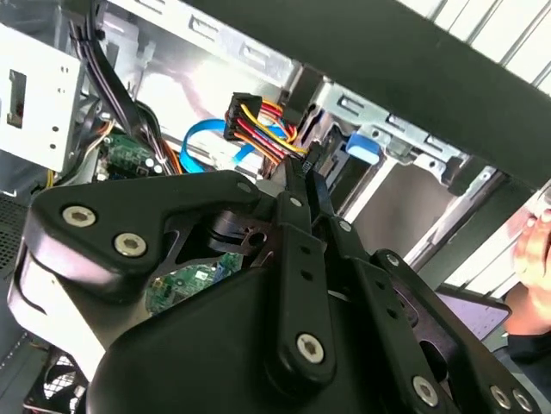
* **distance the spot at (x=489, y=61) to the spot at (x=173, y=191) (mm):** 133
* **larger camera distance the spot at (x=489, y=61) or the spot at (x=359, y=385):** spot at (x=489, y=61)
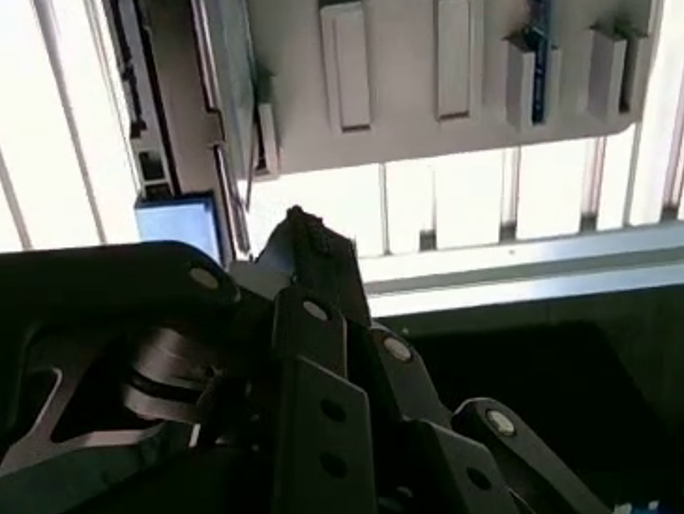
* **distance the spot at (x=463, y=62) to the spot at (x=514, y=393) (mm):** 1026
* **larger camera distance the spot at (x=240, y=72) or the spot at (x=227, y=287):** spot at (x=240, y=72)
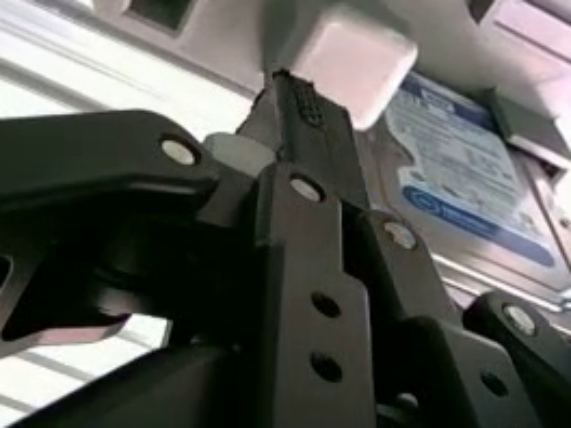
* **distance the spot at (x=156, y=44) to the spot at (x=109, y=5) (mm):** 26
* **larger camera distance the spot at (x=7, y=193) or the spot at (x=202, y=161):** spot at (x=202, y=161)
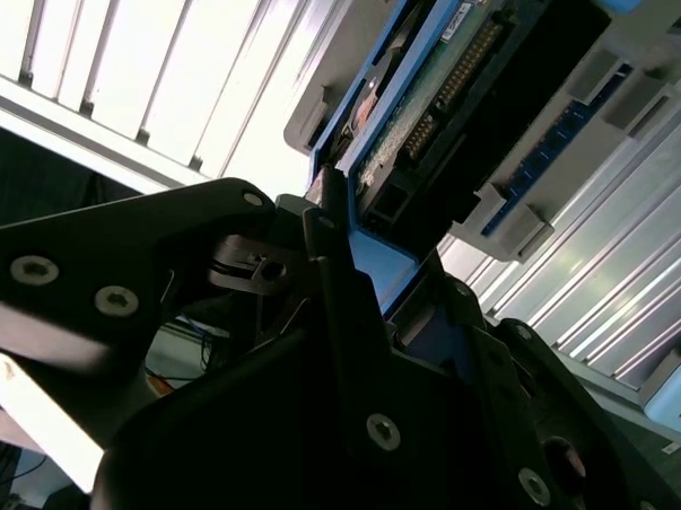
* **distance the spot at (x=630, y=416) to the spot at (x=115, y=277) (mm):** 549
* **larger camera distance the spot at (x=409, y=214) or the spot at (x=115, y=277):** spot at (x=409, y=214)
